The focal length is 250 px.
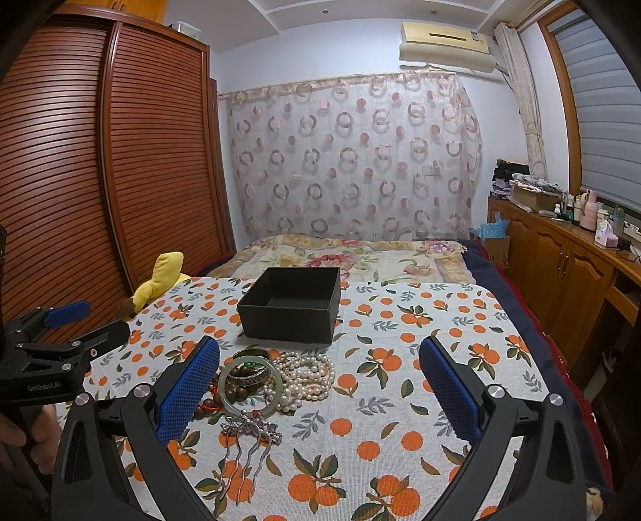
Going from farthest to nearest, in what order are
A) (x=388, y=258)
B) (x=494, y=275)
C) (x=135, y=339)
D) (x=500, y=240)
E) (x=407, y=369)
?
(x=500, y=240) > (x=388, y=258) > (x=494, y=275) > (x=135, y=339) > (x=407, y=369)

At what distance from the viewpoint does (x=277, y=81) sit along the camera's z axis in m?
1.799

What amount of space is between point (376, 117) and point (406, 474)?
2242mm

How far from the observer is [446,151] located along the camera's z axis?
1729 millimetres

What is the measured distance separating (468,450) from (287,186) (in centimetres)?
228.7

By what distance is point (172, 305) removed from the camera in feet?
1.453

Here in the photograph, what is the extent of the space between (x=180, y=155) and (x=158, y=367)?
1.122m

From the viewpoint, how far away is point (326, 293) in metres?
0.416

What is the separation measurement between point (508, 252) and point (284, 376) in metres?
1.950

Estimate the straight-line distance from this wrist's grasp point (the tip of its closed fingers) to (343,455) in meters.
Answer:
0.138

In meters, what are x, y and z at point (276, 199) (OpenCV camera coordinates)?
(-0.403, -0.673, 2.260)

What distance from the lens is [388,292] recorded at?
42.8 cm

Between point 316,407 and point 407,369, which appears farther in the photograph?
point 407,369

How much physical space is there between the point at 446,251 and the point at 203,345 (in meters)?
1.422

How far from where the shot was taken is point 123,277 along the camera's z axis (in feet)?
2.484

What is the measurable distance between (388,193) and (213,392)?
2093 mm

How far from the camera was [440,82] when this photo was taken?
4.848ft

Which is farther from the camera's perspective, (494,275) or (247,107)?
(247,107)

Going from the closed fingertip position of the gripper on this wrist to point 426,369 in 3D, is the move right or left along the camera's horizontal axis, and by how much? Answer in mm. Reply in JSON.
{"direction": "right", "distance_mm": 48}

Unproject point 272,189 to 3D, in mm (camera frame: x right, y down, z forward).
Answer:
(-444, -766, 2227)

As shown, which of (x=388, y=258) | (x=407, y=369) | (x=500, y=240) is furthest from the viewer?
(x=500, y=240)

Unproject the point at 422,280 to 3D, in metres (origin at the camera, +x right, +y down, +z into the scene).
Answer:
(0.459, 0.043, 1.026)

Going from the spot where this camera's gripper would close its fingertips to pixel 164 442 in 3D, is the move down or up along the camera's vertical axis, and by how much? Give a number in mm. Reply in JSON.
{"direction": "down", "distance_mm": 19}

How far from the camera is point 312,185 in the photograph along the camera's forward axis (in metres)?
2.140

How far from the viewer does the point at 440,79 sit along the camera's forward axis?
146.4 cm

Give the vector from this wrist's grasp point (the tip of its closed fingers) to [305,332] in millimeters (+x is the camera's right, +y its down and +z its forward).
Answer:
(-18, 45, 189)

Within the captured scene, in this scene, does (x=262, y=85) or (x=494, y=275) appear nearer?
(x=494, y=275)
